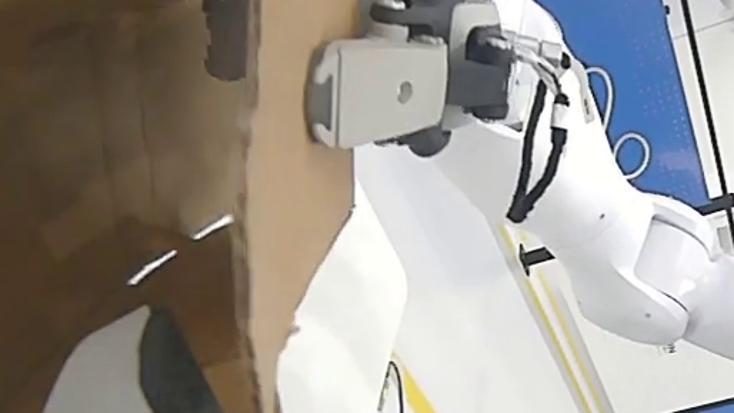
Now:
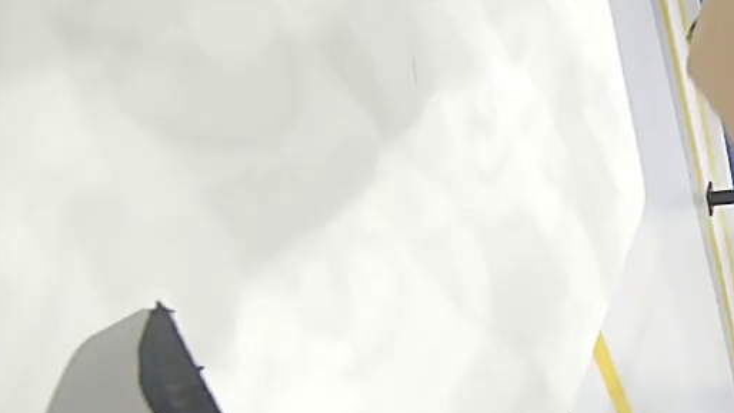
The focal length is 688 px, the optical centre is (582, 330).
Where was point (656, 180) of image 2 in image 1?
[462, 255]
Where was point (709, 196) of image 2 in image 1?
[522, 258]
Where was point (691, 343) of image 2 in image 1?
[534, 402]
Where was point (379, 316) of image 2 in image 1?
out of view
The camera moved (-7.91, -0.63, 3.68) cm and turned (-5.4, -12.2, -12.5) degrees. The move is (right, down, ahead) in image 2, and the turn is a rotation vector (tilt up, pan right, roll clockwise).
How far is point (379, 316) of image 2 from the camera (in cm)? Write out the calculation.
Match in image 1: out of view, so can't triangulate
Depth ~ 32.7 cm
